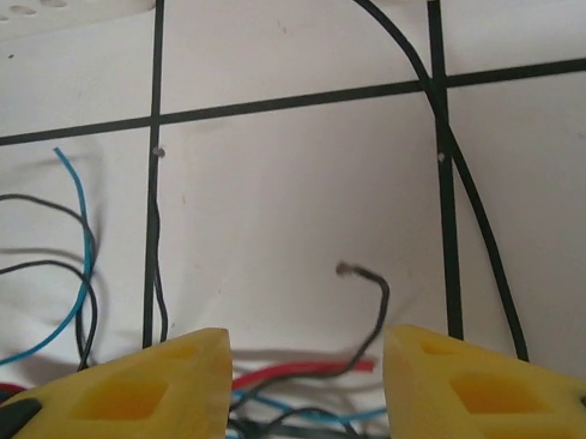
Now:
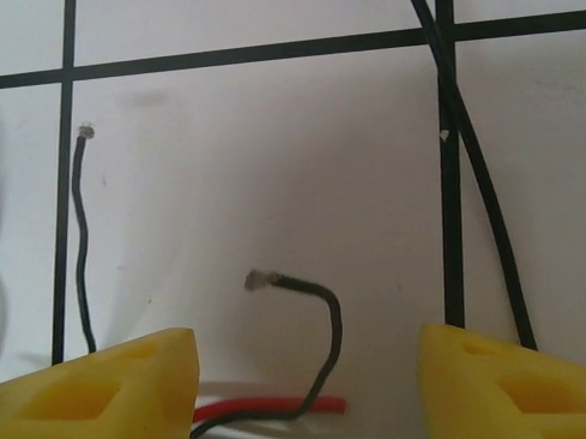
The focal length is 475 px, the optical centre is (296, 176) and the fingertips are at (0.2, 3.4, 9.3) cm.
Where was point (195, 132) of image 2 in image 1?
[252, 161]
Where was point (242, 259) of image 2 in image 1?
[286, 257]
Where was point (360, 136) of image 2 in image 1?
[377, 160]
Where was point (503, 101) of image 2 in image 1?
[484, 132]
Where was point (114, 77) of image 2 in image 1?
[190, 121]
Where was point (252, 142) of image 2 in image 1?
[295, 166]
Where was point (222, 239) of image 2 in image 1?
[271, 242]
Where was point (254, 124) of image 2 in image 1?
[297, 153]
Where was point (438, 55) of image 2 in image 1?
[431, 99]
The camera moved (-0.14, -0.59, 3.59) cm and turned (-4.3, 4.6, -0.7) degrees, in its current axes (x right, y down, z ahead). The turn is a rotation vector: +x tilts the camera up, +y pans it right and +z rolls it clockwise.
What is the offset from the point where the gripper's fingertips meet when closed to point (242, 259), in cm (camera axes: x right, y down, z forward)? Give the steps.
Same point in image 1: (286, 257)
Lens distortion: small
Without the rotation = (286, 257) rotated by (4.3, -4.6, 0.7) degrees = (247, 221)
Disparity in y = 221 - 259 = -38 px
Pixels from centre = 221 - 176 = 45 px
Depth = (focal length · move down - pixels from centre · move ahead) / disparity = (475 · (-0.59) - 45 · 3.59) / (-38) = (-280.25 - 161.55) / (-38) = -441.8 / (-38) = 11.6 cm
Right of the camera = (x - centre x) · depth / focal length = (242 - 296) · 11.6 / 475 = -1.3 cm
Down from the camera = (y - centre y) · depth / focal length = (259 - 176) · 11.6 / 475 = 2.0 cm
Offset = (right, down, depth) - fingertips = (-1.3, 2.0, 11.6) - (0.2, 3.4, 9.3) = (-1.5, -1.4, 2.3) cm
Between the fingers? no
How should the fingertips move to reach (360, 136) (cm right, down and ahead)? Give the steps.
Same point in image 1: (377, 160)
Lens distortion: small
Without the rotation = (377, 160) rotated by (4.3, -4.6, 0.7) degrees = (339, 125)
Disparity in x = 339 - 360 = -21 px
Pixels from centre = 339 - 296 = 43 px
Depth = (focal length · move right - pixels from centre · move ahead) / disparity = (475 · (-0.14) - 43 · 3.59) / (-21) = (-66.5 - 154.37) / (-21) = -220.87 / (-21) = 10.5 cm
Right of the camera = (x - centre x) · depth / focal length = (360 - 296) · 10.5 / 475 = 1.4 cm
Down from the camera = (y - centre y) · depth / focal length = (136 - 176) · 10.5 / 475 = -0.9 cm
Offset = (right, down, depth) - fingertips = (1.4, -0.9, 10.5) - (0.2, 3.4, 9.3) = (1.2, -4.3, 1.2) cm
Between the fingers? no
